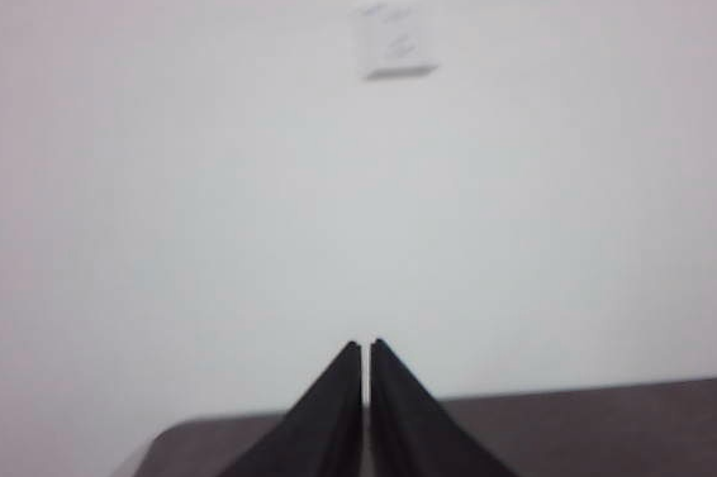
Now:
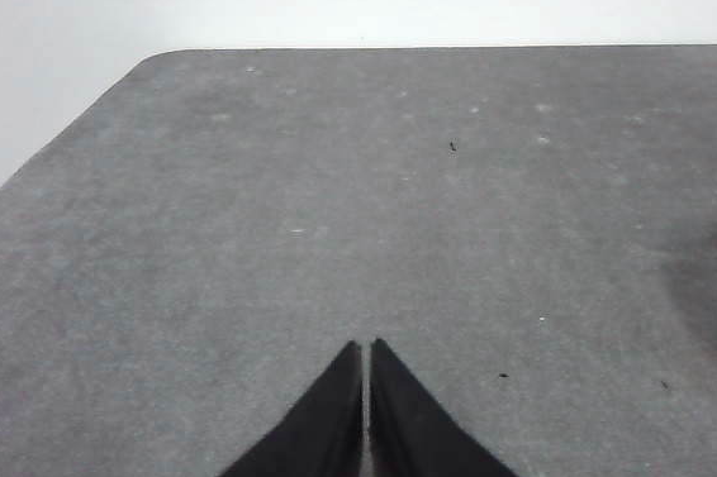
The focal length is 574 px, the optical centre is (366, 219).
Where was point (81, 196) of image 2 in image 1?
out of view
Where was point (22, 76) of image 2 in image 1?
[28, 464]
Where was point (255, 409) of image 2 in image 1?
out of view
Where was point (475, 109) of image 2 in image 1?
out of view
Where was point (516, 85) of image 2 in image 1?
hidden
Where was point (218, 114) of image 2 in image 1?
out of view
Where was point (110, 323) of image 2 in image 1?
out of view
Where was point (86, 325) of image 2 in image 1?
out of view
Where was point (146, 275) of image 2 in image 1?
out of view
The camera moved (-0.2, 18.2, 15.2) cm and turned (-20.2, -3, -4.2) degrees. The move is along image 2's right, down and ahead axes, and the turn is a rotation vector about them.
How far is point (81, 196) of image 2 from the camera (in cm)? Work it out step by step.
Same point in image 1: out of view, so can't triangulate
Estimated depth ≈ 41.3 cm
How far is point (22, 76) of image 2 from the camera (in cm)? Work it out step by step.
Same point in image 1: (28, 464)
Lens distortion: small
With the camera's turn undone = (28, 464) rotated by (20.2, 3, 4.2) degrees = (81, 224)
Shift in y = 224 - 76 = 148 px
Pixels from centre = 224 - 219 = 5 px
Depth = (focal length · move down - pixels from centre · move ahead) / shift = (574 · 18.2 - 5 · 15.2) / 148 = (10446.8 - 76) / 148 = 10370.8 / 148 = 70.1 cm
